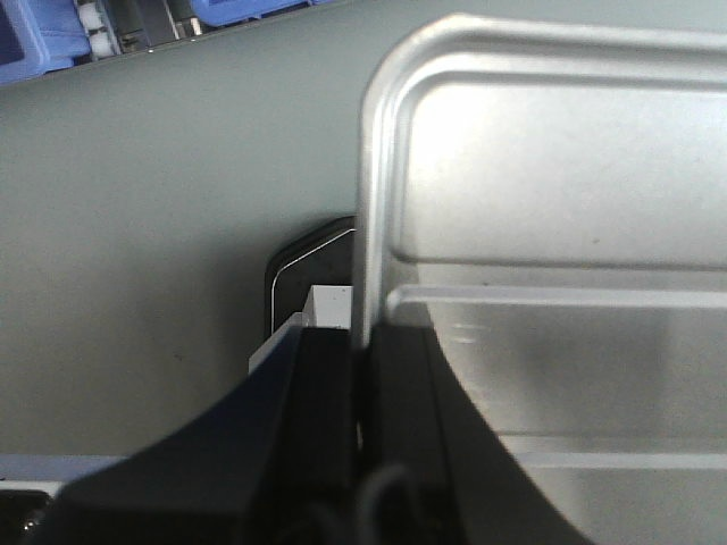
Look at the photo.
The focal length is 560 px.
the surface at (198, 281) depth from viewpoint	104.7 cm.
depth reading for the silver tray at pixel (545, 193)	14.2 cm.
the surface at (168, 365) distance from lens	113.5 cm.
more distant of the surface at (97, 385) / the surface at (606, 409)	The surface at (97, 385).
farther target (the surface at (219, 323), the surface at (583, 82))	The surface at (219, 323).
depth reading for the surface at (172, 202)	90.9 cm.
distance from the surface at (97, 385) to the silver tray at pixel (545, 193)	122.2 cm.
